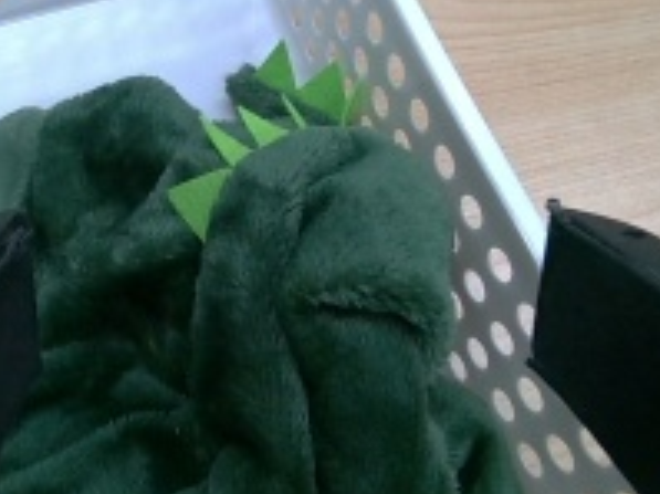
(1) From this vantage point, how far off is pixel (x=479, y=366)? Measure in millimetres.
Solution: Roughly 198 mm
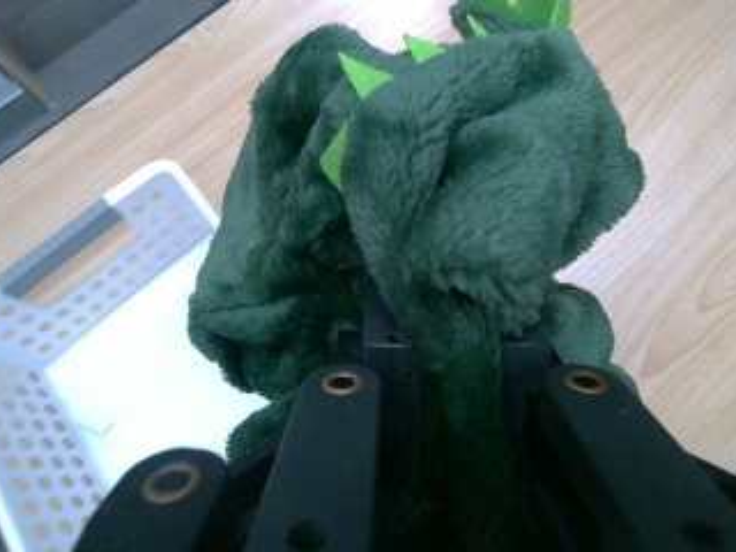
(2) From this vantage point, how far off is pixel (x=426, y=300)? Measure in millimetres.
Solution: Roughly 79 mm
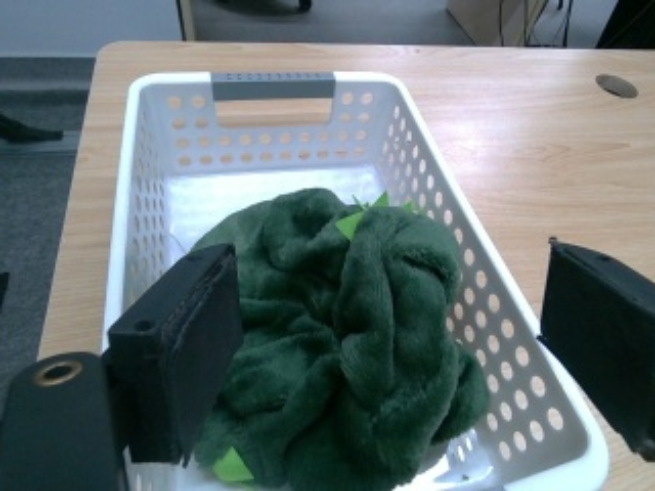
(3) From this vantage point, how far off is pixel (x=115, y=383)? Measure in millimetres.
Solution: Roughly 67 mm
